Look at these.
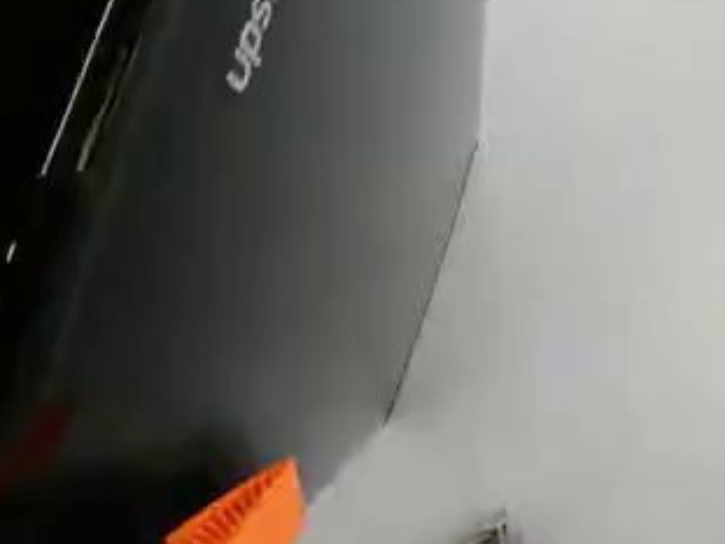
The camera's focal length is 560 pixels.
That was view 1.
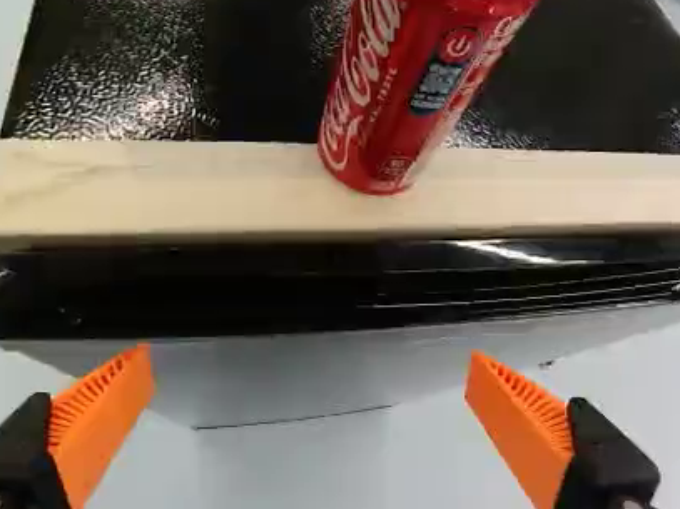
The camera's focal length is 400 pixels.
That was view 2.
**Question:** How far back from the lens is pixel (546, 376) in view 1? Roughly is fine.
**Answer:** 33 inches

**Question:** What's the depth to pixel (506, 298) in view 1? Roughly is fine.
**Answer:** 34 inches

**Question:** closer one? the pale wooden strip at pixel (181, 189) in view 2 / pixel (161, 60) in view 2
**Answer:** the pale wooden strip at pixel (181, 189) in view 2

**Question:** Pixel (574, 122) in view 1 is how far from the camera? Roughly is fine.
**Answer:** 36 inches

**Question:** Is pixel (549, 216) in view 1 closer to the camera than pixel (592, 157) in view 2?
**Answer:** no

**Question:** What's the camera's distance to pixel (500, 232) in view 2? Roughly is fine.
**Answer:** 8 inches

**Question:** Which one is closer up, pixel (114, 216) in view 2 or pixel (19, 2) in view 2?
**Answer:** pixel (114, 216) in view 2

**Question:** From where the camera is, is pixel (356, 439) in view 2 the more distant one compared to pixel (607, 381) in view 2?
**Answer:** no

